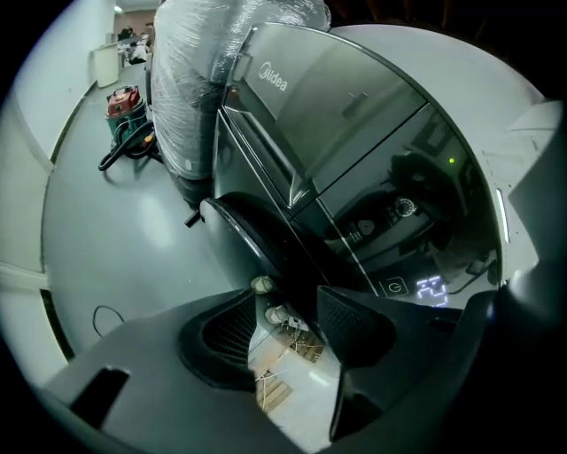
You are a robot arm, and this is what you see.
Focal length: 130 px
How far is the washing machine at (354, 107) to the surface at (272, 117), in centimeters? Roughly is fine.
Straight line: 7 cm.

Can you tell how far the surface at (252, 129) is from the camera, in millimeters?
124 mm or so.

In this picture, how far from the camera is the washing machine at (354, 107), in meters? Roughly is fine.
The depth is 0.06 m.

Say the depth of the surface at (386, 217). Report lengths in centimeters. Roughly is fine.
I'd say 7 cm.

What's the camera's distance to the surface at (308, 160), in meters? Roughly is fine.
I'd estimate 0.09 m.

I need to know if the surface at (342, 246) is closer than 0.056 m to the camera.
No.

